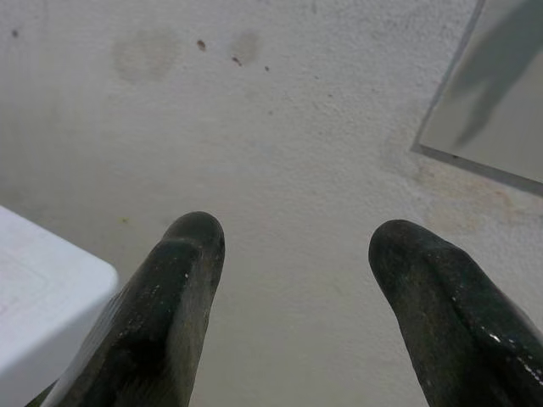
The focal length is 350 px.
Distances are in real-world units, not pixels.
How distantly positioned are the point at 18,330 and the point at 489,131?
0.320 metres

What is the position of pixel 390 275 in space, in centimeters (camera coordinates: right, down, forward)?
(3.1, 1.9, 9.3)

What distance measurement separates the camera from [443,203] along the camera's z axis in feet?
0.853

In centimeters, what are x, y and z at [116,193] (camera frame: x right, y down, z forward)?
(-19.3, -1.2, 42.2)

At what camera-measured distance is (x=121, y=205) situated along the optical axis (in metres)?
0.427

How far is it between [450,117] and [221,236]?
203 mm

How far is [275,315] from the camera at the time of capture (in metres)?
0.384

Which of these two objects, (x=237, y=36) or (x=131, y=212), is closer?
(x=237, y=36)

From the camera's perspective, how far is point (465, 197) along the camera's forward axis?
25.2 centimetres

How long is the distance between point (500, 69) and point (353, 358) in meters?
0.289

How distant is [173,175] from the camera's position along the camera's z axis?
1.213 feet

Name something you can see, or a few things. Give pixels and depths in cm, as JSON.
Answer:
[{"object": "white tabletop", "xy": [41, 297], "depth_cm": 22.5}]

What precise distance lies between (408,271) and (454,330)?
2.1cm

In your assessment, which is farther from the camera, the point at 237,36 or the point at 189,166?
the point at 189,166

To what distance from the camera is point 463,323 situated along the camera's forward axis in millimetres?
60

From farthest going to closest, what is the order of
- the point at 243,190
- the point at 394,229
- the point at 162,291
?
the point at 243,190, the point at 394,229, the point at 162,291

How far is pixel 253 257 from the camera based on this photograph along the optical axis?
36.5cm

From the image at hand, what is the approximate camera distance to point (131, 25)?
321 mm
